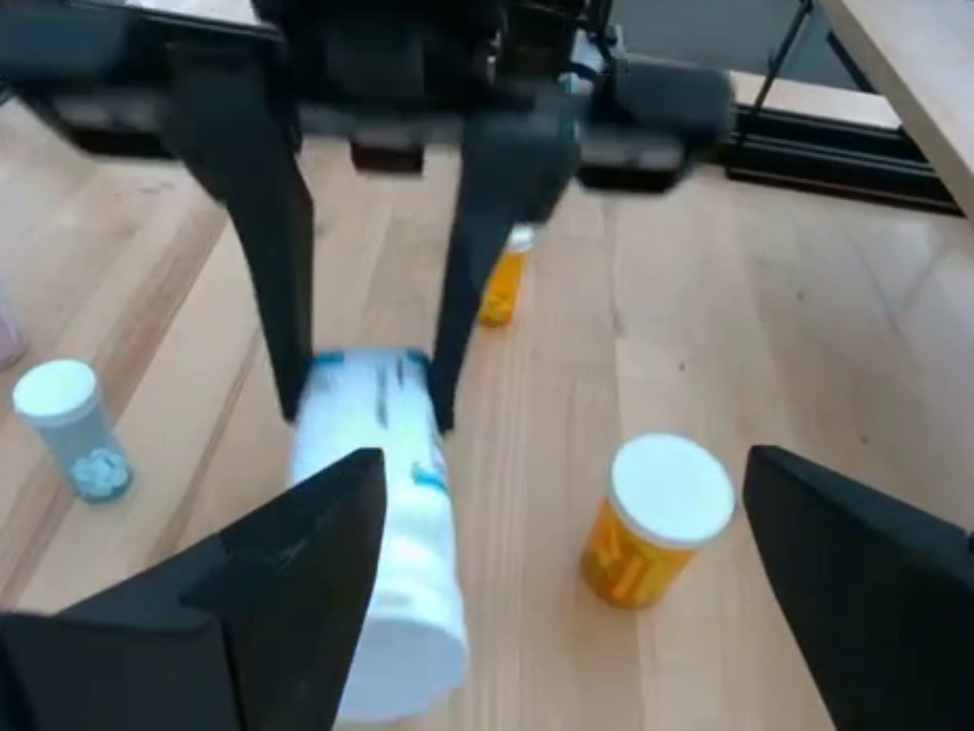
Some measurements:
Looking through the camera, the white bottle at column 366, row 408 is about 6.4 in away.
In the wrist camera view, aligning the jaws with the cap at column 674, row 500 takes a move of 2.0 in right and 3.0 in down.
The white bottle at column 366, row 408 lies to the gripper's left.
The forward distance from the fingertips along the tool axis to the cap at column 674, row 500 is 4.3 in.
